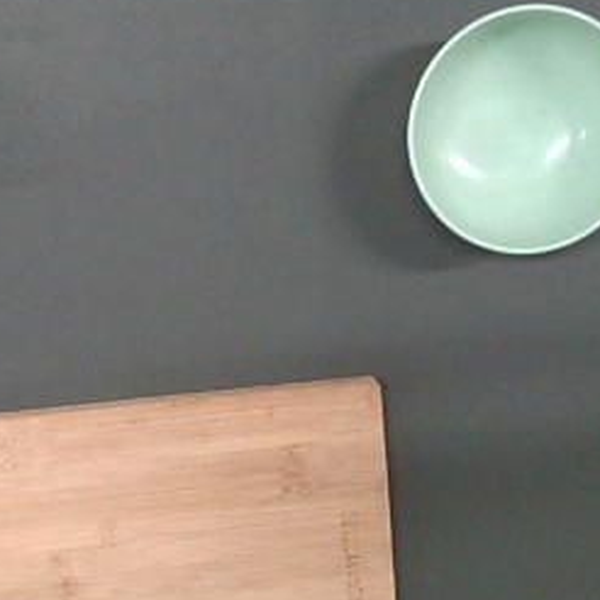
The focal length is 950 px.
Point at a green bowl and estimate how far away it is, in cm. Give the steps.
Position in the image: (528, 132)
Endpoints: (529, 6), (529, 252)
Size in the image = 252 - 6 = 246 px
Real size ≈ 13.8 cm
Distance from the camera = focal length × real size / size in the image = 950 × 13.8 / 246 = 53.3 cm
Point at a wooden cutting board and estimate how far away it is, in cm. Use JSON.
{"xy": [132, 571], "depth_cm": 61.2}
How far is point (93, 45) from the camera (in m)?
0.56
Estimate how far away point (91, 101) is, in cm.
56.5
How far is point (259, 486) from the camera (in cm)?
60.0
